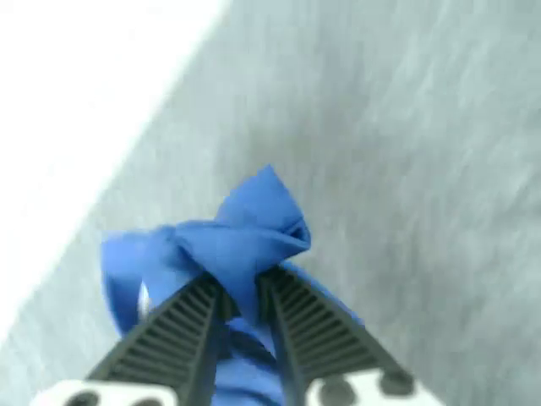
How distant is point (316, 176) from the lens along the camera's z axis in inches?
10.76

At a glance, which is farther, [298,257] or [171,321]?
[298,257]

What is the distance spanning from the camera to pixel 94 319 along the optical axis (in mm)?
325

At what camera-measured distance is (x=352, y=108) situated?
0.888 feet

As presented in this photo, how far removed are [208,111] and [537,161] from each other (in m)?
0.234

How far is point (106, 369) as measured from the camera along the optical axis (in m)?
0.082

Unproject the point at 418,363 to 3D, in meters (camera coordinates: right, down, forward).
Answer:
(0.090, 0.096, 0.231)

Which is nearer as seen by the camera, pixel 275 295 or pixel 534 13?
pixel 275 295

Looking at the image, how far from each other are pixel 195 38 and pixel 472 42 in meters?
0.216

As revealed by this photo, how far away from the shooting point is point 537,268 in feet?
0.712

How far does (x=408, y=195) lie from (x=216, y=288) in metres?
0.173

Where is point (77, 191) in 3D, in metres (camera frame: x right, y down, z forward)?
(-0.177, -0.011, 0.354)

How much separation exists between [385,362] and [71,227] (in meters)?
0.340

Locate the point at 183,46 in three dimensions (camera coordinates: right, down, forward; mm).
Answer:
(-75, -137, 335)

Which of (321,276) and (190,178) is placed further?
(190,178)

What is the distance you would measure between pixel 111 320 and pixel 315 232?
0.187 m

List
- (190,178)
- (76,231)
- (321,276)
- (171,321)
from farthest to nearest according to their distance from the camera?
(76,231) > (190,178) > (321,276) > (171,321)

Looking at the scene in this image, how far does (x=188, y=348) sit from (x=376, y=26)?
0.853ft

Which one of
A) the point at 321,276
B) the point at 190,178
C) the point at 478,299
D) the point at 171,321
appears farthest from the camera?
the point at 190,178

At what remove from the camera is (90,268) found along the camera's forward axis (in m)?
0.336

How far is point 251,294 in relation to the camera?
0.123 m

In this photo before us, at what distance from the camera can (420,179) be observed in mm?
247

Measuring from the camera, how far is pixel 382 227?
25.1 centimetres
